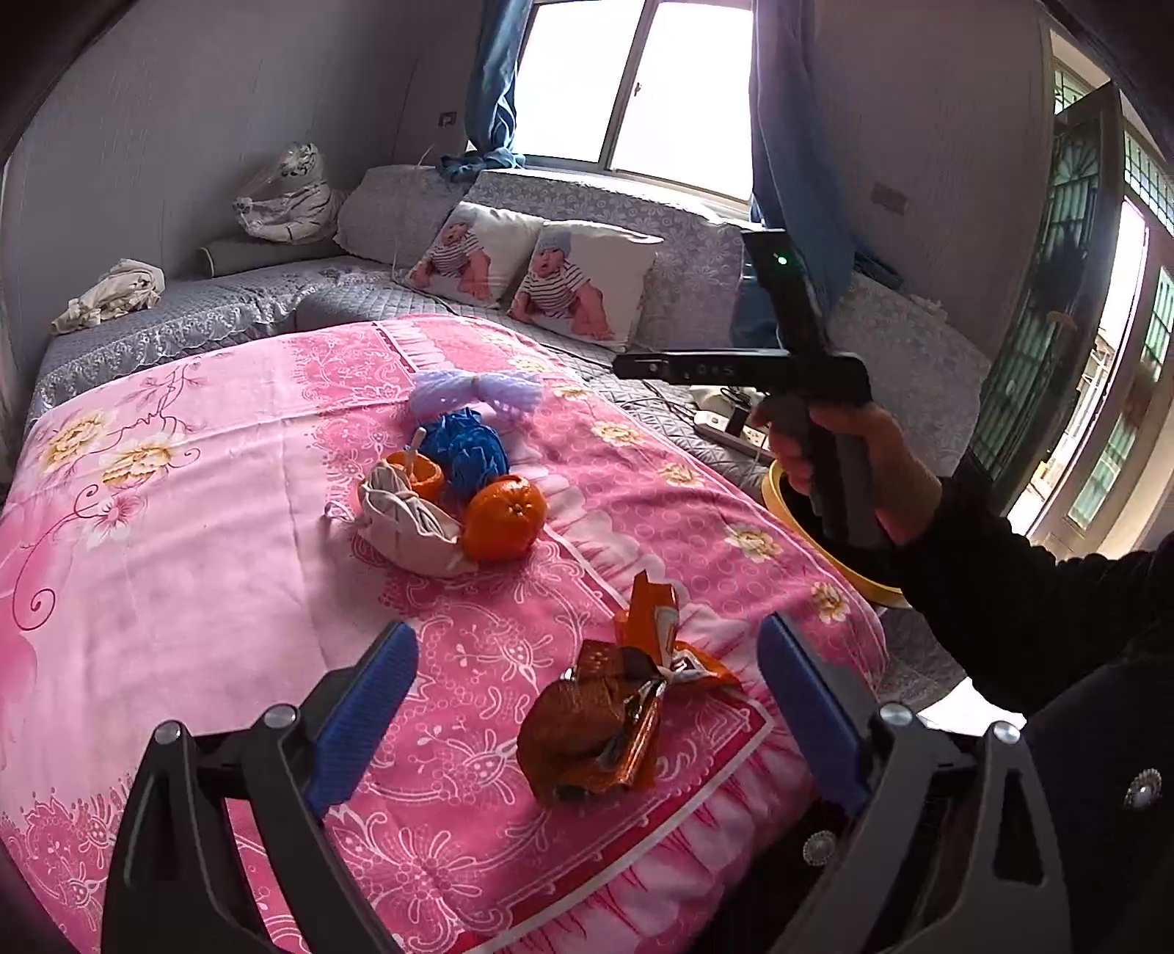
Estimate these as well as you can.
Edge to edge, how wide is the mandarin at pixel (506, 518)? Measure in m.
Roughly 0.047 metres.

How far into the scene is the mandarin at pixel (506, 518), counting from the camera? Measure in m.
Looks like 0.271 metres.

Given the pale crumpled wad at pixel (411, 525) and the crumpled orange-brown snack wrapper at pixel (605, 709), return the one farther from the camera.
The pale crumpled wad is more distant.

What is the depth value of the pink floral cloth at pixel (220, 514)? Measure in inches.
About 9.5 inches.

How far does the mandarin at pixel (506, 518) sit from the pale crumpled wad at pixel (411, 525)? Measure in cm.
roughly 5.9 centimetres

